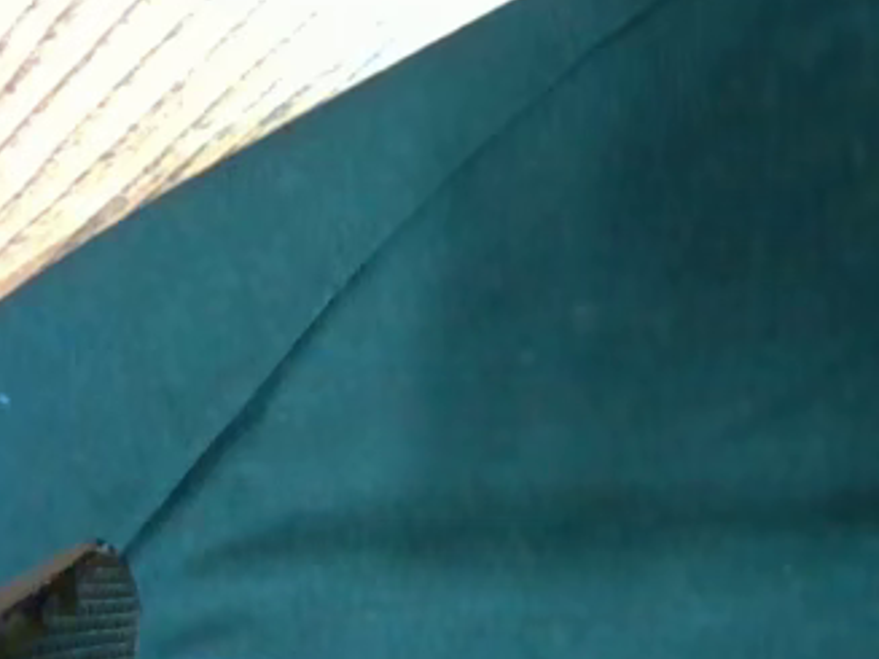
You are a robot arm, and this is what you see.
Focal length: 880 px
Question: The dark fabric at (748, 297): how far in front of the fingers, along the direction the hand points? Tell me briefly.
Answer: 3.5 inches more.

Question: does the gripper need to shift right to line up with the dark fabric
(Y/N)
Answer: Y.

